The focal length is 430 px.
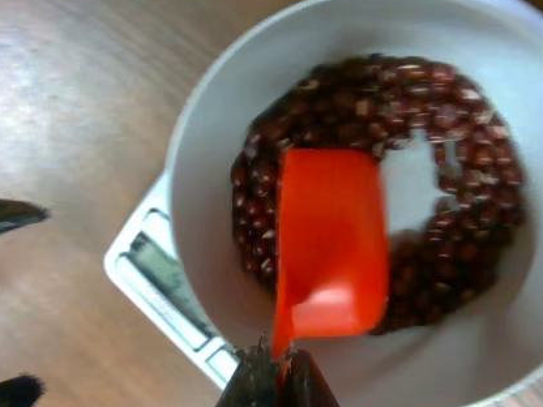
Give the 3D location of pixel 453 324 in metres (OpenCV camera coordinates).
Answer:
(0.063, 0.042, 0.143)

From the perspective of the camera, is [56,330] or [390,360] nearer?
[390,360]

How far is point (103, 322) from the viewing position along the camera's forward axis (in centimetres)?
27.1

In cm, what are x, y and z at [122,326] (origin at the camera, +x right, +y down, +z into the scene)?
(-9.4, 7.8, 26.7)

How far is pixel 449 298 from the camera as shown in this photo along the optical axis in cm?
14.7

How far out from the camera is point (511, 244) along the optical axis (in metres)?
0.141

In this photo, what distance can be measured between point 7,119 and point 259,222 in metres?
0.183

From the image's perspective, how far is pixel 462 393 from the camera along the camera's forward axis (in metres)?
0.120

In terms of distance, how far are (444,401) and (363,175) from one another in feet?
0.240

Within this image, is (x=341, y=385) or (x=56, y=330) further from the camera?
(x=56, y=330)

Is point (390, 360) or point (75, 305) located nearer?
point (390, 360)

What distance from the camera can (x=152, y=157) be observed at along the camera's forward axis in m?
0.229

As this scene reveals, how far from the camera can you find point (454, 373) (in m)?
0.127

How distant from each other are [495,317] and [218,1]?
17.4 cm

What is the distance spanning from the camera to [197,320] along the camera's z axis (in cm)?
22.5

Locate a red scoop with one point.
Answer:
[328,241]

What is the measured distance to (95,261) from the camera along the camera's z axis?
0.260 metres

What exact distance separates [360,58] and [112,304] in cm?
21.0
